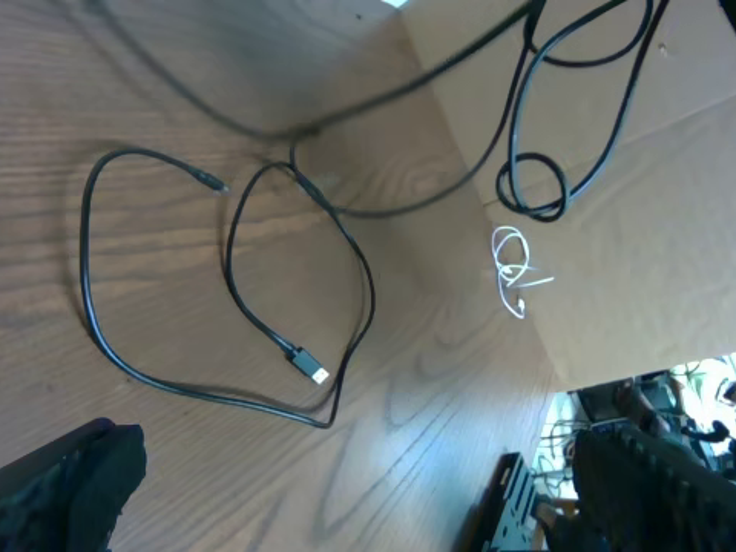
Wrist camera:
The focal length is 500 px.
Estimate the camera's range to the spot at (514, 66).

approximately 872 millimeters

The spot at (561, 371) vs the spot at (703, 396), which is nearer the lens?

the spot at (561, 371)

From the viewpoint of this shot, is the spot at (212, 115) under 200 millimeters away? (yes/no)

no

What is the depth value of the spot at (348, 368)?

approximately 481 millimeters

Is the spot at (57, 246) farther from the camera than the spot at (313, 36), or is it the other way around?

the spot at (313, 36)

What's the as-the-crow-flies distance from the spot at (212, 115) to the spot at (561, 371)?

approximately 826 millimeters

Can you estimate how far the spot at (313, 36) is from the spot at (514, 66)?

approximately 403 millimeters

